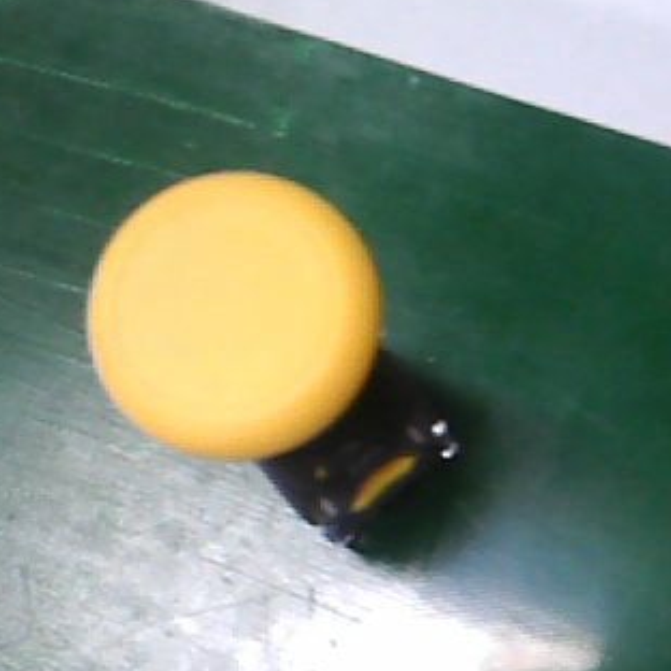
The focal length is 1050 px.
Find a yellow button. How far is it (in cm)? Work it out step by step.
Pixel: (235, 295)
Edges: (89, 315), (379, 315)
Apparent span = 379 - 89 = 290 px
True span ≈ 3.5 cm
Depth = focal length · true span / apparent span = 1050 · 3.5 / 290 = 12.7 cm
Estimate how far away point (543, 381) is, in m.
0.198
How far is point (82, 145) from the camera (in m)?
0.218
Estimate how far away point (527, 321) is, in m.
0.201
